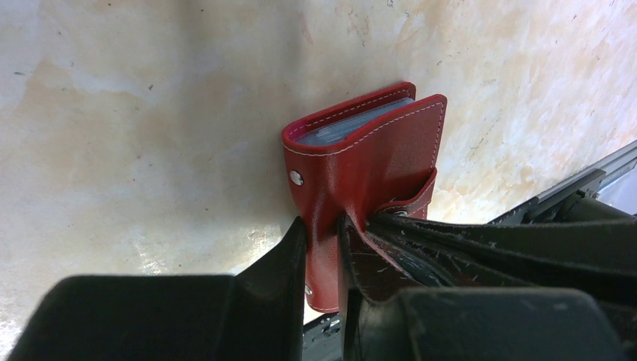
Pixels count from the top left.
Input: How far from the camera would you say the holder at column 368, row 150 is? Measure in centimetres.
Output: roughly 12.6 centimetres
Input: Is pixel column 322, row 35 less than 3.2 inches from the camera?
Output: no
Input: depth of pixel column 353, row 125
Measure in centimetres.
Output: roughly 13.0 centimetres
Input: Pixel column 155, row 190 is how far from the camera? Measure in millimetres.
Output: roughly 107 millimetres
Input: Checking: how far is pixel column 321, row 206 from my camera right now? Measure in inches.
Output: roughly 5.1 inches
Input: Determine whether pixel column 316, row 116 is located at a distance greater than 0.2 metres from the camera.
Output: no
